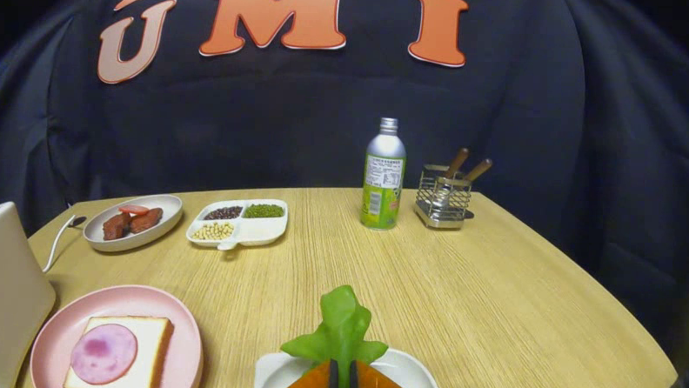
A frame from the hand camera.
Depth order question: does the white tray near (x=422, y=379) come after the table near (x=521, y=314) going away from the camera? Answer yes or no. No.
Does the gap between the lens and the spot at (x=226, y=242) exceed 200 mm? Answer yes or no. Yes.
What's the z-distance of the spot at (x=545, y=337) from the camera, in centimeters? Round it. 22 cm.
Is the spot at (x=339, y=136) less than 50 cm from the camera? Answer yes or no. No.
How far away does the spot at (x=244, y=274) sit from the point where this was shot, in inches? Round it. 13 in.
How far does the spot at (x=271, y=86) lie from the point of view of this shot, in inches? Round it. 26 in.
